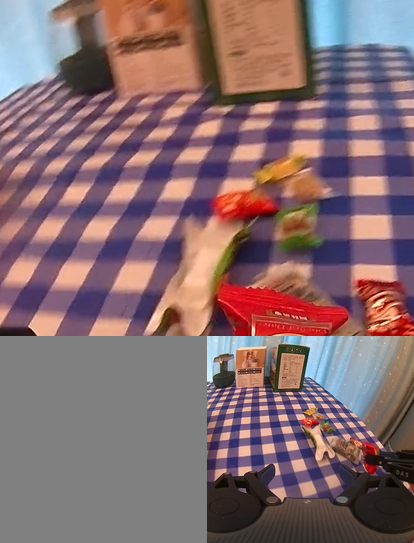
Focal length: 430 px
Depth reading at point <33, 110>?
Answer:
Approximately 72.8 cm.
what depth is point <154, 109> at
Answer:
Approximately 58.1 cm.
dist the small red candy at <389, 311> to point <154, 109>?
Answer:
Approximately 43.3 cm.
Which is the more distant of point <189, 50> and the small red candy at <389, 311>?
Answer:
Point <189, 50>.
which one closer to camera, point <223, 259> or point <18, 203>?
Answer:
Point <223, 259>.
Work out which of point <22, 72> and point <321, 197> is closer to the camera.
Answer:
Point <321, 197>.
